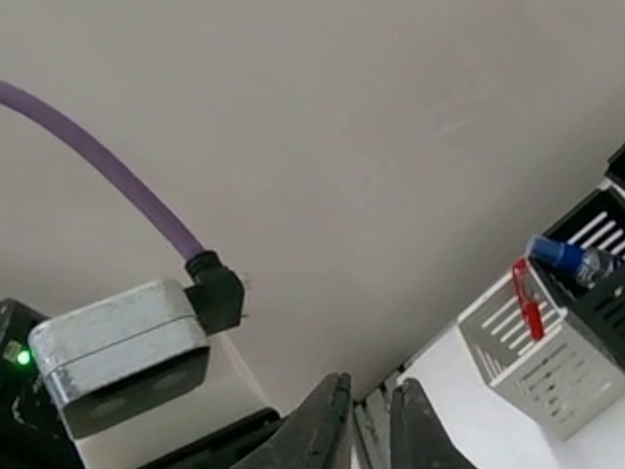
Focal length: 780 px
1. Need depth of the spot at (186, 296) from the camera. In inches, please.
Depth: 8.6in.
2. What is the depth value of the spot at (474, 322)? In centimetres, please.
Maybe 61.0cm.
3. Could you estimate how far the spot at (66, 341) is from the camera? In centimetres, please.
It's roughly 20.5cm from the lens.
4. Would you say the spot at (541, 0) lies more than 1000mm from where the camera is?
no
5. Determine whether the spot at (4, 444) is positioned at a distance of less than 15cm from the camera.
no
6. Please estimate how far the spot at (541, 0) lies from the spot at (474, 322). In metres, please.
Just about 0.291m.
